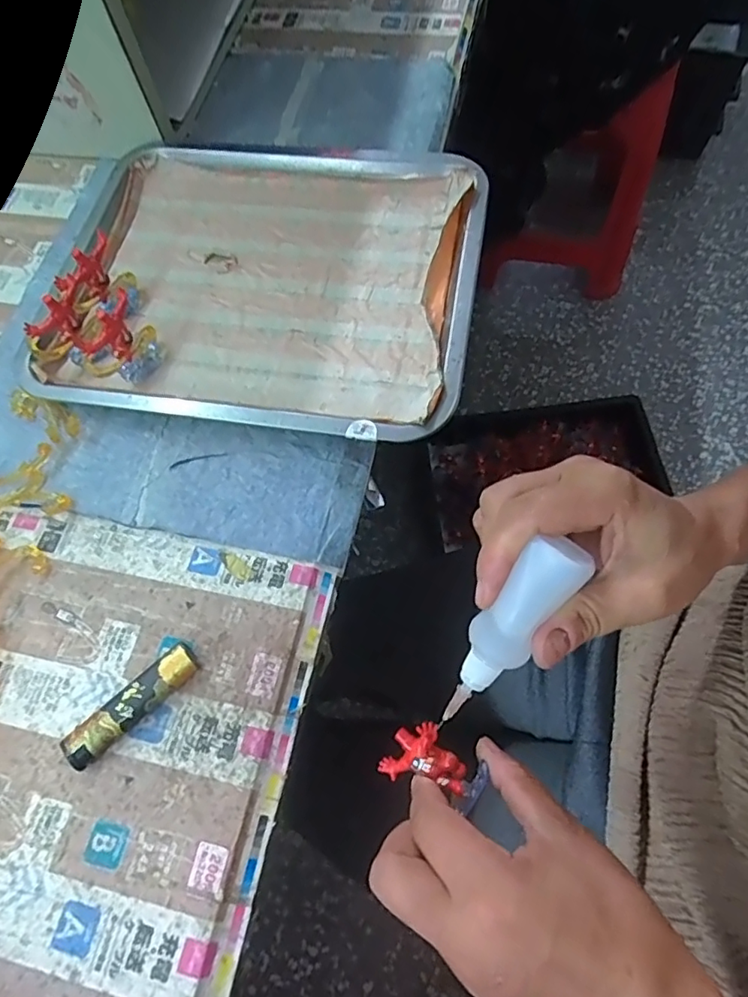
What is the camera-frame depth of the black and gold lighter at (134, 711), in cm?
30.0
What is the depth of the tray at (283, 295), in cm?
40.9
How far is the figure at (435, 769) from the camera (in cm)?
28.5
